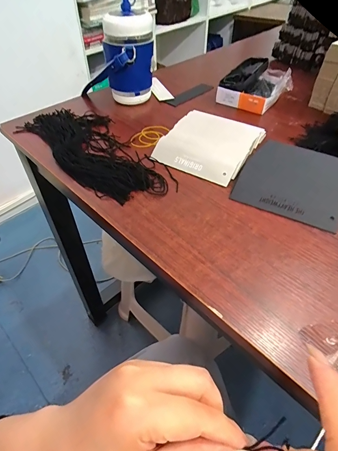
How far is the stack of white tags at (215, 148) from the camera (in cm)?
44.2
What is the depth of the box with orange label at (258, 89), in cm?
56.2
